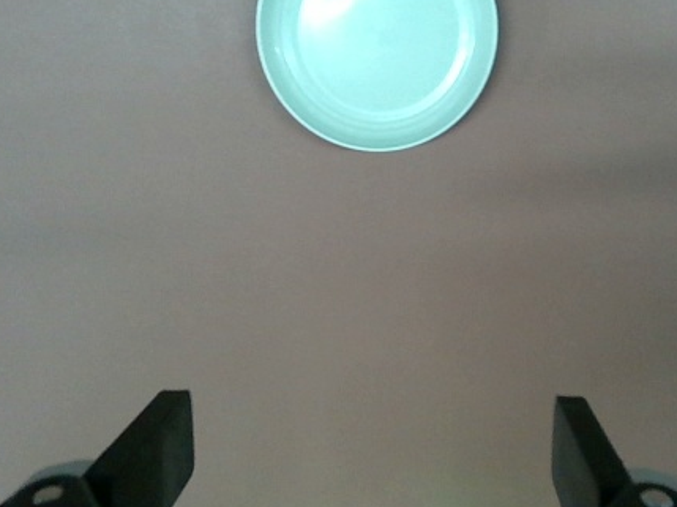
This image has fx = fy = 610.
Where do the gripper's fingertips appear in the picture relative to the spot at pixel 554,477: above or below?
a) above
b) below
a
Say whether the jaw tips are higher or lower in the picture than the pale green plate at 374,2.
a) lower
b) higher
a
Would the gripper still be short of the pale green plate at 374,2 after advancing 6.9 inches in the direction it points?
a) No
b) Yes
b
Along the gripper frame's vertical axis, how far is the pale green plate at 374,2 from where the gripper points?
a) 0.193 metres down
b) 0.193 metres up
b
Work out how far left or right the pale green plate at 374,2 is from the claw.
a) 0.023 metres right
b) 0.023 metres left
b
